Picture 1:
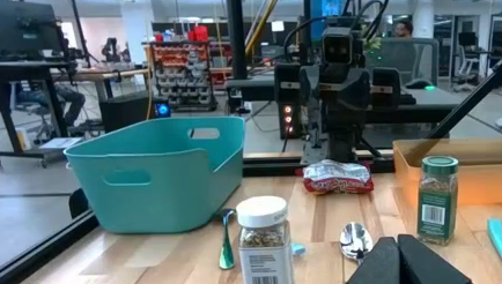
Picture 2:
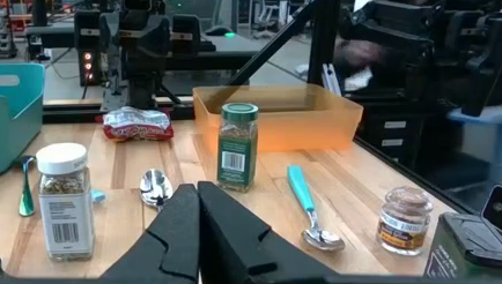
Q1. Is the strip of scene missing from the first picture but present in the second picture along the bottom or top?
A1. bottom

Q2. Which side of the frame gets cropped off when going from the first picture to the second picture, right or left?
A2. left

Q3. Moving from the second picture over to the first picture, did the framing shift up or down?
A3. up

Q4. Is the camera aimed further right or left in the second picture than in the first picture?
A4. right

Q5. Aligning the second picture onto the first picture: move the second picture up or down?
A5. down

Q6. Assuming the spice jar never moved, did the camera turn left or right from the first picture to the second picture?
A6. right

